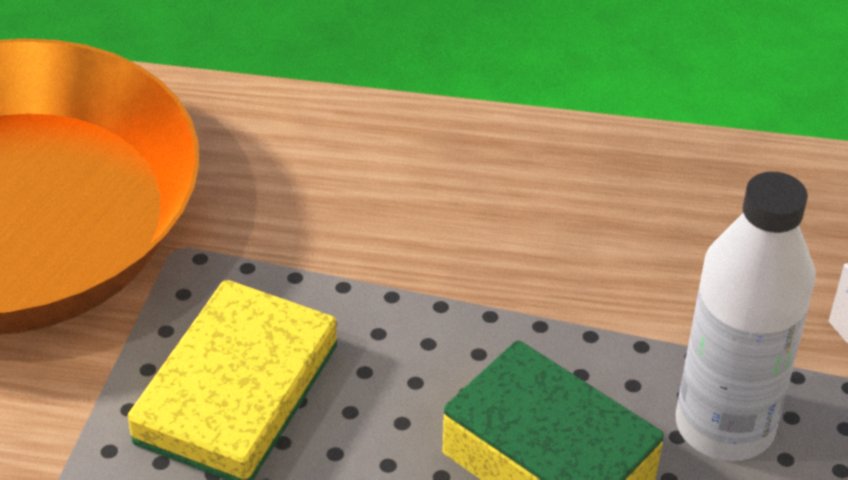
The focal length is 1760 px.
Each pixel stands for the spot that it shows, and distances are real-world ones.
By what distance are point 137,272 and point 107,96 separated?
147mm

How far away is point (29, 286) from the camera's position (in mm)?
1049

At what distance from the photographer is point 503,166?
3.719ft

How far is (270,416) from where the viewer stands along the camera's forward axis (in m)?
0.957

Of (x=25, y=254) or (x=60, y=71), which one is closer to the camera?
(x=25, y=254)

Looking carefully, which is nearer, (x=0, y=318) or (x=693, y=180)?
(x=0, y=318)

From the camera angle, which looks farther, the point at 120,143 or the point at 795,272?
the point at 120,143

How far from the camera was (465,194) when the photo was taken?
111.5cm

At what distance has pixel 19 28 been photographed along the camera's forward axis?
240.6cm

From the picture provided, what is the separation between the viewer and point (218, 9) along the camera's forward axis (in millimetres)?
2442

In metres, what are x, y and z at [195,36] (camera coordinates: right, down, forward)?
(-0.312, -0.278, 2.400)

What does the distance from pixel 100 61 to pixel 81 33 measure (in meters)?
1.300

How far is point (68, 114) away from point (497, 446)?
1.318 ft

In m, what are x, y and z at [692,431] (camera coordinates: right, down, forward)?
(0.148, 0.106, 0.971)

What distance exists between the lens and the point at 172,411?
0.958m

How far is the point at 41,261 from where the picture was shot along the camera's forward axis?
1.064 m

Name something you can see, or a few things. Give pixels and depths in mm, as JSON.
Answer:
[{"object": "bottle", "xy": [748, 324], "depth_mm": 891}]

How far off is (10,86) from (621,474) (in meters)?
0.494
